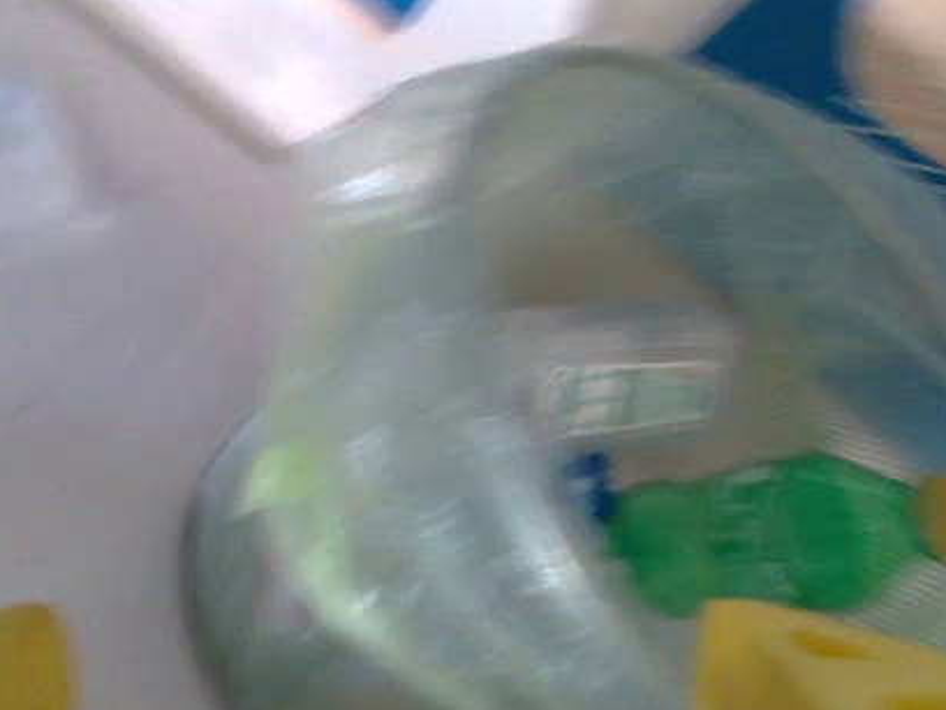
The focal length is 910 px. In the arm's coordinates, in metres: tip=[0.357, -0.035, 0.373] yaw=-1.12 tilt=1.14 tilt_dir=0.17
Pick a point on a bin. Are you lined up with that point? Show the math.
Bin: at (387, 521)
Going straight down, the gripper lands: below the image
Gap right in the image ≈ 0.064 m
Gap up in the image ≈ 0.063 m
Image right, in the arm's axes = (cos(yaw), sin(yaw)) = (cos(-1.12), sin(-1.12)) = (0.436, -0.900)
Image up, in the arm's axes = (-sin(yaw), cos(yaw)) = (0.900, 0.436)
Move = gap right × image right + gap up × image up = 0.064 × (0.436, -0.900) + 0.063 × (0.900, 0.436) = (0.085, -0.030) m
New position = tip + move = (0.357, -0.035) + (0.085, -0.030) = (0.442, -0.065) m
Length of the move = √(0.085² + (-0.030)²) = 0.090 m
Lined up (within 0.02 m)? 0.090 ≥ 0.02, so no
